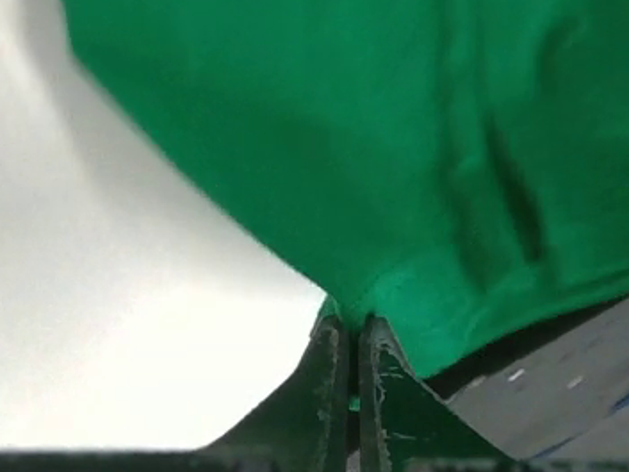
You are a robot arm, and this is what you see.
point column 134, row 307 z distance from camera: 19.9 centimeters
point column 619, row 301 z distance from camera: 28.2 centimeters
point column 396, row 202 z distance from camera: 21.1 centimeters
